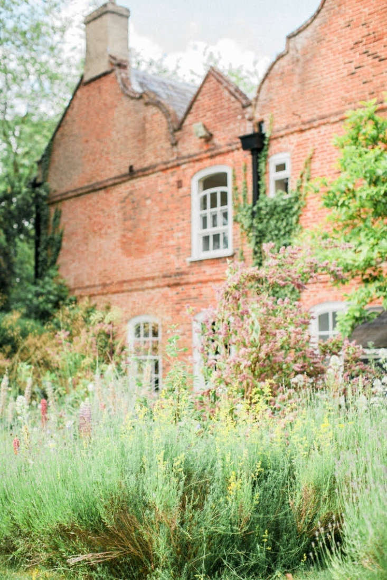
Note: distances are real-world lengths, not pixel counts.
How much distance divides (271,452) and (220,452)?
48cm

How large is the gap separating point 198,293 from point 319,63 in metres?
5.49

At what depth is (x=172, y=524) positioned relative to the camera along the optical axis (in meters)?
4.49

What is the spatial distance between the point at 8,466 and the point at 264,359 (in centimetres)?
327

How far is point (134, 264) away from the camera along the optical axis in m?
17.3

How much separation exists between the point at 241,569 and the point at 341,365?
306 centimetres

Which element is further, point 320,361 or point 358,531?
point 320,361

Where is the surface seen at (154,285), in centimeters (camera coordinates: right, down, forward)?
(-93, -11, 1662)

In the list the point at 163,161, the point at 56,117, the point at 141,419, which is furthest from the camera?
the point at 56,117

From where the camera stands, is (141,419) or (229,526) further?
(141,419)

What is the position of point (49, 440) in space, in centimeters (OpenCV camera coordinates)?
(-123, 128, 589)

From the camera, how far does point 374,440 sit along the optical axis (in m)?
4.93

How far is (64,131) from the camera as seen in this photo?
20.2 m

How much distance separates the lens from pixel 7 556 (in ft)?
17.4

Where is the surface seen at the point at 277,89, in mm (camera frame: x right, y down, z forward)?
(1723, -4097, 14055)

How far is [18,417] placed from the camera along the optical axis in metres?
6.07

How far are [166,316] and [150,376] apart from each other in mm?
8159

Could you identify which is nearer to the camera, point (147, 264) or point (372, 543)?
point (372, 543)

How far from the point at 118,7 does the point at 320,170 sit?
893 centimetres

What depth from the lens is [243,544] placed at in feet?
15.8

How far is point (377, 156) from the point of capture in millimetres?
9664

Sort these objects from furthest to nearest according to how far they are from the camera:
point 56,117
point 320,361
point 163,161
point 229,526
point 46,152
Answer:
point 56,117, point 46,152, point 163,161, point 320,361, point 229,526

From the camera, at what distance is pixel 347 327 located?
984 centimetres
